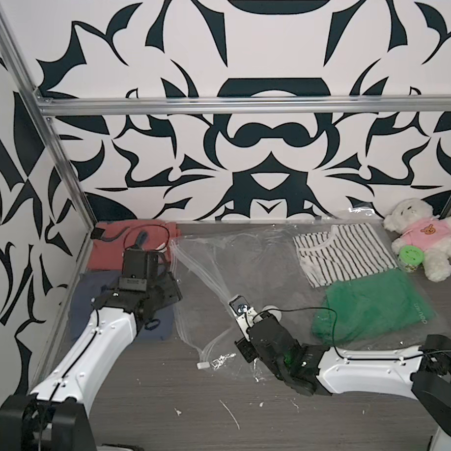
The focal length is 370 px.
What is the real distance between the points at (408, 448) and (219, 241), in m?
0.695
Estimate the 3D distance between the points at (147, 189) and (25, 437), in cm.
83.6
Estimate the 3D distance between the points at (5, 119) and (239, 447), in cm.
92.4
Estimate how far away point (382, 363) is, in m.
0.541
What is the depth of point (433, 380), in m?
0.472
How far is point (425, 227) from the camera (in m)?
1.106
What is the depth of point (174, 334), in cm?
95.9
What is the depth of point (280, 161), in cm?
109.9
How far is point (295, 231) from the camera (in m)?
1.190
